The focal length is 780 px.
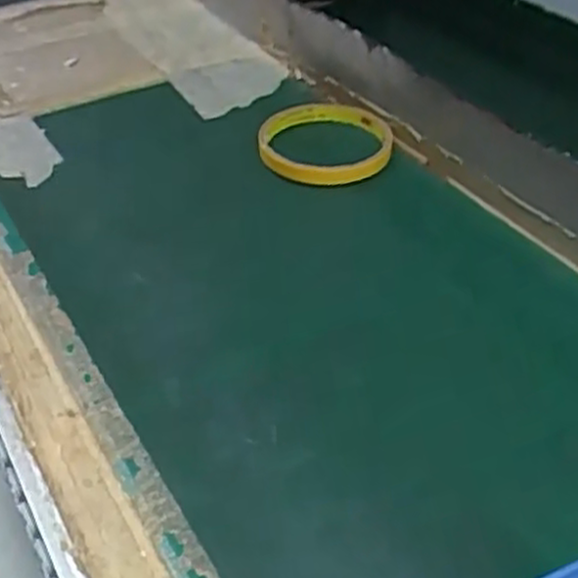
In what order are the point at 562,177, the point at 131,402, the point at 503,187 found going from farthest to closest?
the point at 503,187
the point at 562,177
the point at 131,402

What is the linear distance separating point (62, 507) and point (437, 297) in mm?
195

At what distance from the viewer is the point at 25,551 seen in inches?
17.42

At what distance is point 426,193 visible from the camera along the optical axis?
45.8 centimetres

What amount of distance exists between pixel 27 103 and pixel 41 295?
9.45 inches

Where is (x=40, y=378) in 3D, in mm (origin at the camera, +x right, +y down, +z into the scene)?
(-112, 40, 356)

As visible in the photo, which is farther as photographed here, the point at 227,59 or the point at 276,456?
the point at 227,59

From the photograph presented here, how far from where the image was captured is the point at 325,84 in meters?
0.546

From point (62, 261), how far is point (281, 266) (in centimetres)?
11.6

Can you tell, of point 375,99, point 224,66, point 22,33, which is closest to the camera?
point 375,99

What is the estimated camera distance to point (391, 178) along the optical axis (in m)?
0.477

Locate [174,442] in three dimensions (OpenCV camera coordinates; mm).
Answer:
(-46, 62, 319)

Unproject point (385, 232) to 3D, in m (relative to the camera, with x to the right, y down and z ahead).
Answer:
(0.053, -0.031, 0.427)

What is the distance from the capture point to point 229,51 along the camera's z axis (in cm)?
60.3

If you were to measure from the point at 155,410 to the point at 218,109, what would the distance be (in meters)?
0.276

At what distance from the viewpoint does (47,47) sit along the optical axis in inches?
25.91

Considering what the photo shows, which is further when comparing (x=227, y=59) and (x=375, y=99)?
(x=227, y=59)

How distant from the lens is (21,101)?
1.891ft

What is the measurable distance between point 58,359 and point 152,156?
0.610ft

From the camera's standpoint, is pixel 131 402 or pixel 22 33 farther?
pixel 22 33

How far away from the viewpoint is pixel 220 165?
492mm

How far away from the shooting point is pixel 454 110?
1.397ft

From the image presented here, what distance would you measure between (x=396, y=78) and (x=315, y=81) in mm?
102
